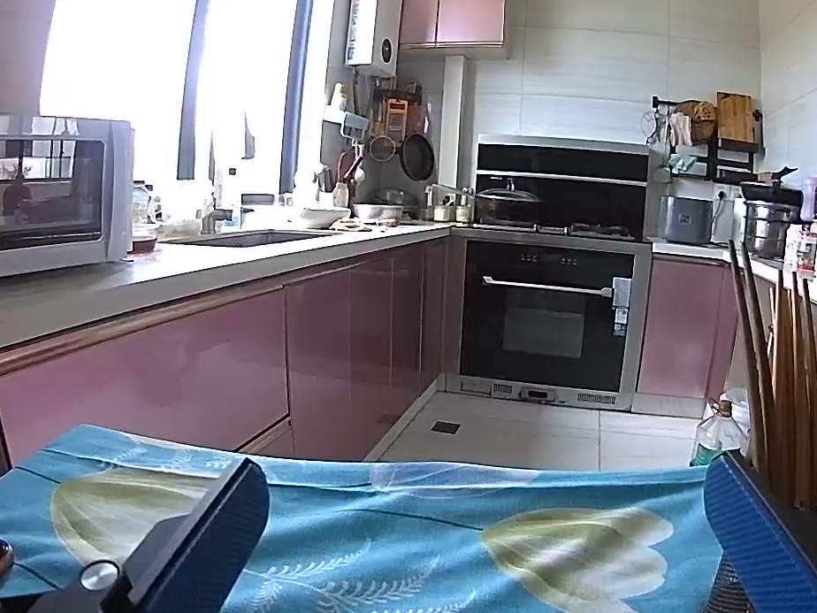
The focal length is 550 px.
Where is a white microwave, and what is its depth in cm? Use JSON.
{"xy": [52, 194], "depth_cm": 65.2}
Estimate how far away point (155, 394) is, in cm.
73.7
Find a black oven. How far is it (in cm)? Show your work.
Location: (552, 317)
Endpoints: (463, 309), (642, 327)
Apparent size = sqrt((642 - 463)^2 + (327 - 309)^2) = 180 px
True size ≈ 83.0 cm
Distance = focal length * true size / apparent size = 550 * 83.0 / 180 = 253.6 cm
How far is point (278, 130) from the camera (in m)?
2.285
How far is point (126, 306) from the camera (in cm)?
67.0
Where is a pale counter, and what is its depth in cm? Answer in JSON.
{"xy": [198, 269], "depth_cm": 83.9}
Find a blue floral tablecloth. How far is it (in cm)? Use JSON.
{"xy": [446, 583], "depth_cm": 29.1}
